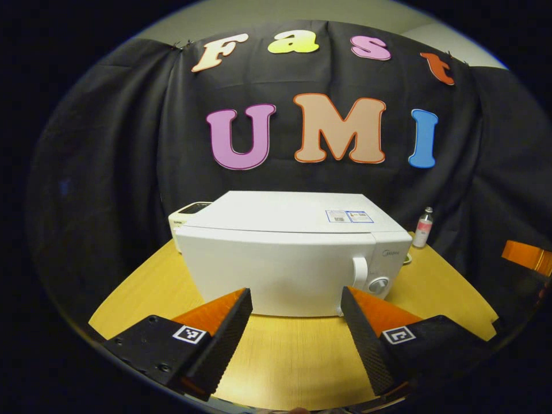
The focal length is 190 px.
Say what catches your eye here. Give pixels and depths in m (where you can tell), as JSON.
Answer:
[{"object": "shut white microwave oven", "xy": [286, 259], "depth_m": 0.268}, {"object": "wooden worktop", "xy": [297, 356]}]

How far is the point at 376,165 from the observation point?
621 millimetres

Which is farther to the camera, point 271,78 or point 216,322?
point 271,78

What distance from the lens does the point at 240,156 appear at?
717mm

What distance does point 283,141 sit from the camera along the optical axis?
0.647 metres

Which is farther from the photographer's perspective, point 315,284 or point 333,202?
point 333,202

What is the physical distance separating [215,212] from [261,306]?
0.777 ft

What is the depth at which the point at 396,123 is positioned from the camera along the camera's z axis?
1.755ft

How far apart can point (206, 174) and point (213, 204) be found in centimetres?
44.3

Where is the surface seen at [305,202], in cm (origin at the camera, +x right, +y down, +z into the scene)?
(6.5, -1.3, 41.0)

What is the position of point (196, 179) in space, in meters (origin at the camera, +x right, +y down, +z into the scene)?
(-0.368, -0.145, 0.782)

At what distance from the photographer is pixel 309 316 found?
33.4 cm

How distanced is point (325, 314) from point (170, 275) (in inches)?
18.04

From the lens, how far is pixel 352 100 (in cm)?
53.2

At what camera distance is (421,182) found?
0.594m

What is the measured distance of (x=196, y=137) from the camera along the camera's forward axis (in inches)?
28.49

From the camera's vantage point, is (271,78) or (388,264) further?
(271,78)

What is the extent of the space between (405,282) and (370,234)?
333 mm
